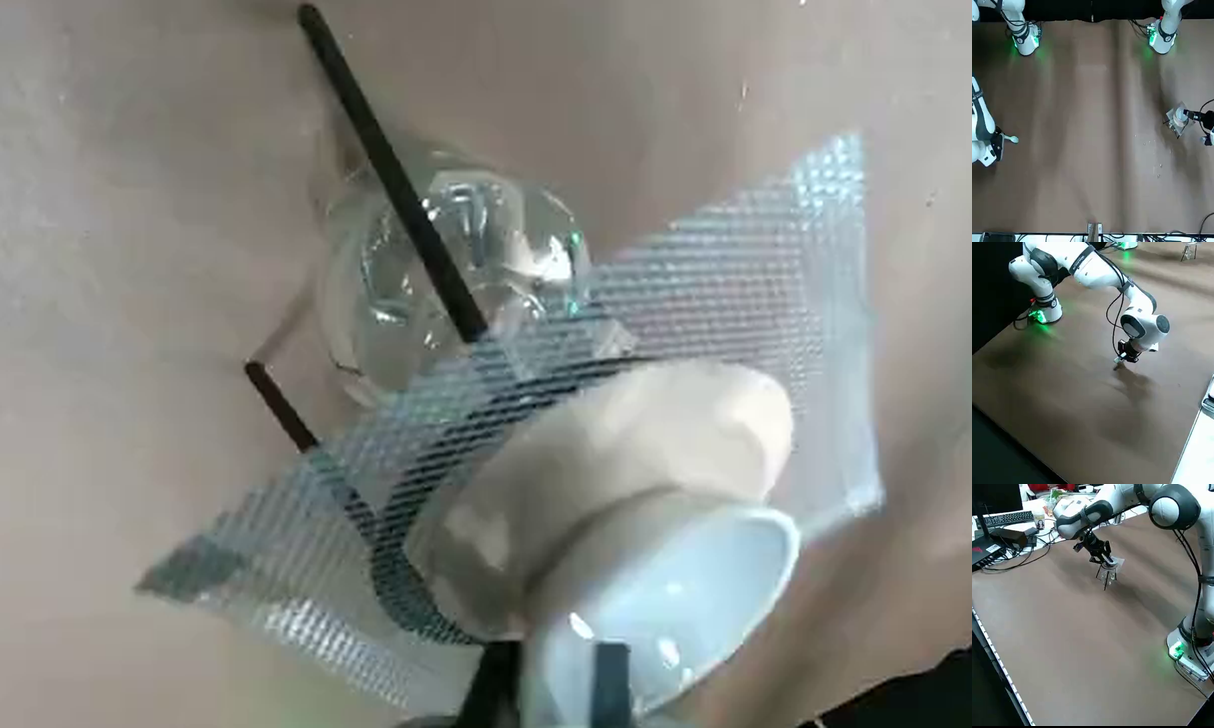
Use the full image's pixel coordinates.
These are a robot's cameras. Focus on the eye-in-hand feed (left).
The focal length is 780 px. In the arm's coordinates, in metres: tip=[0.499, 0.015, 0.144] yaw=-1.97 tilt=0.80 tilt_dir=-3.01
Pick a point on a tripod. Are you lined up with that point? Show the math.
Tripod: pixel (391, 166)
Where the gripper would land if it went straight down: (561, 683)
Gap right in the image ≈ 0.006 m (measured in the arm's xy plane; from this camera angle, the point appears left of the landing spot)
Gap up in the image ≈ 0.071 m
Image right, in the arm's axes = (cos(yaw), sin(yaw)) = (cos(-1.97), sin(-1.97)) = (-0.389, -0.921)
Image up, in the arm's axes = (-sin(yaw), cos(yaw)) = (0.921, -0.389)
Move = gap right × image right + gap up × image up = 0.006 × (-0.389, -0.921) + 0.071 × (0.921, -0.389) = (0.063, -0.033) m
Target = tip + move = (0.499, 0.015) + (0.063, -0.033) = (0.562, -0.018) m
Distance to move = √(0.063² + (-0.033)²) = 0.071 m
Lined up (within 0.02 m)? 0.071 ≥ 0.02, so no
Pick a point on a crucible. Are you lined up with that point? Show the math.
Crucible: pixel (689, 572)
Where the gripper would land if it went straight down: (561, 683)
Gap right in the image ≈ 0.028 m
Gap up in the image ≈ 0.024 m
Image right, in the arm's axes = (cos(yaw), sin(yaw)) = (cos(-1.97), sin(-1.97)) = (-0.389, -0.921)
Image up, in the arm's axes = (-sin(yaw), cos(yaw)) = (0.921, -0.389)
Move = gap right × image right + gap up × image up = 0.028 × (-0.389, -0.921) + 0.024 × (0.921, -0.389) = (0.011, -0.035) m
Target = tip + move = (0.499, 0.015) + (0.011, -0.035) = (0.510, -0.020) m
Distance to move = √(0.011² + (-0.035)²) = 0.037 m
Lined up (within 0.02 m)? 0.037 ≥ 0.02, so no
